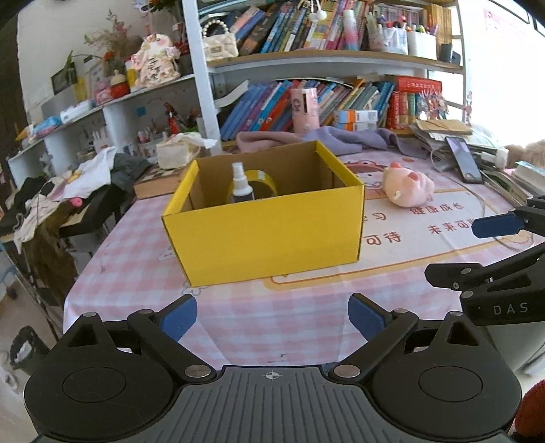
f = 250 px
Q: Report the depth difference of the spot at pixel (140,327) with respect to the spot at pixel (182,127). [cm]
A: -79.2
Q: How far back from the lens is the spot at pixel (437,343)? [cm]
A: 6.4
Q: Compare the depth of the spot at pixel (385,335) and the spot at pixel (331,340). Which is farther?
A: spot at pixel (331,340)
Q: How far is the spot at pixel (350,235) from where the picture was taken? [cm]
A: 31.3
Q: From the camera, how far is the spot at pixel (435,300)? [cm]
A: 32.4
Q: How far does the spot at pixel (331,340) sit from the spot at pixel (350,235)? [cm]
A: 16.9
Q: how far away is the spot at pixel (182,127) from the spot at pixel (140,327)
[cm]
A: 96.1
